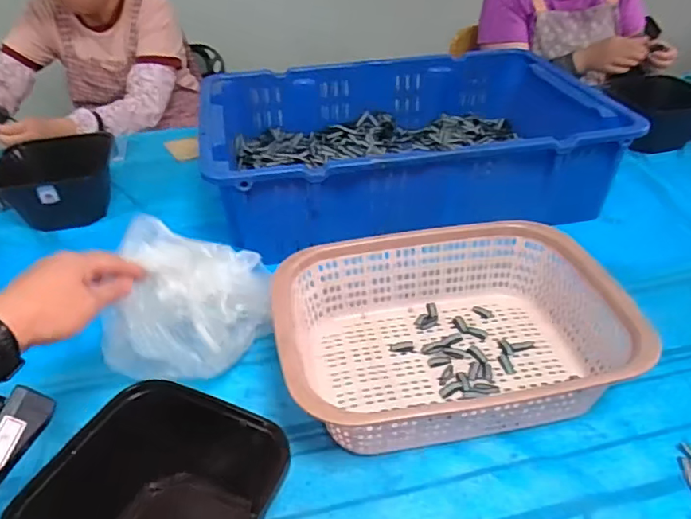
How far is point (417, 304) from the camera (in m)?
0.555
